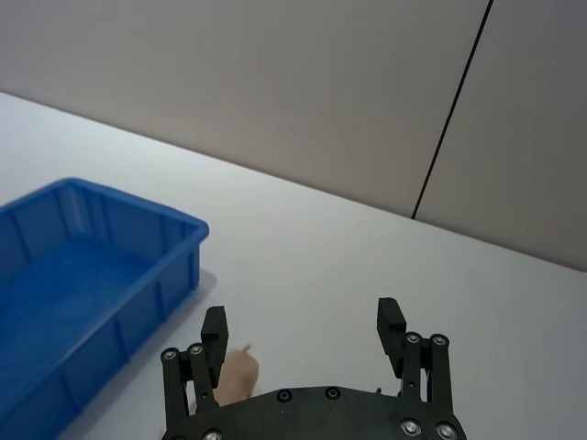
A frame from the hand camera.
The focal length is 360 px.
Can you tell how much farther the camera is from the spot at <244, 225> than from the spot at <33, 384>? Tell me briefly. It's 276 mm deeper.
